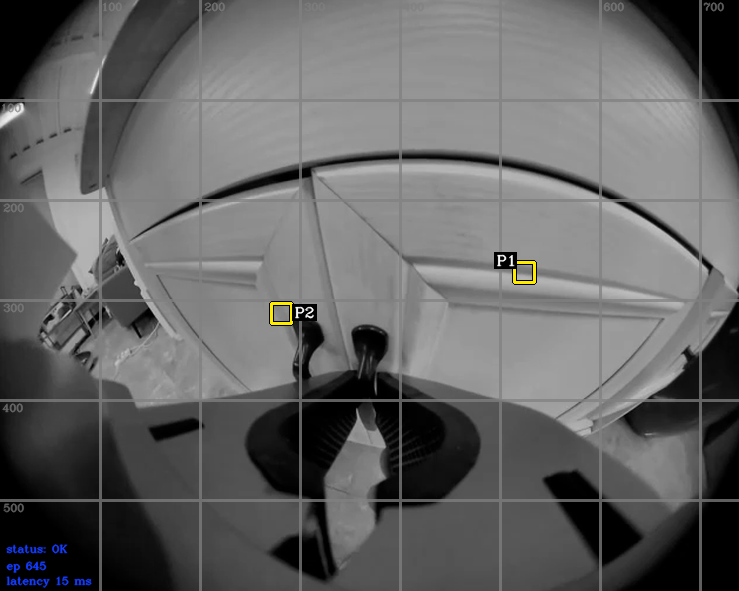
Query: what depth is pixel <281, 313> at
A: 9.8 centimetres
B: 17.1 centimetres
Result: A
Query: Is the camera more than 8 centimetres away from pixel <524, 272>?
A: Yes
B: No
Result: B
